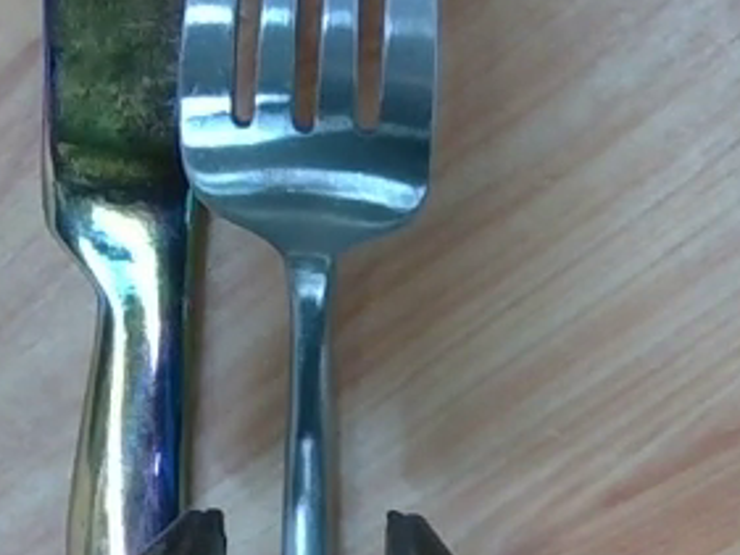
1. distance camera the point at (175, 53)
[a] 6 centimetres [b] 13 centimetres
[b]
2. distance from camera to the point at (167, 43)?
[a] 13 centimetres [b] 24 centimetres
[a]
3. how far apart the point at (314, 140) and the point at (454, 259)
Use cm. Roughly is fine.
3 centimetres
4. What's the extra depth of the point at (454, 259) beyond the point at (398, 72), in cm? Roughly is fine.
2 centimetres
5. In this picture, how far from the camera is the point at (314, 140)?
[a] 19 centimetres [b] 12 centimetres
[b]
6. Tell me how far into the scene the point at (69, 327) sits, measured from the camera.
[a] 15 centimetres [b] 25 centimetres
[a]
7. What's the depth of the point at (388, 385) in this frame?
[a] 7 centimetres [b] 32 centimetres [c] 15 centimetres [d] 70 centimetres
[c]
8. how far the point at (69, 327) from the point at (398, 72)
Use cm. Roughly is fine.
6 centimetres
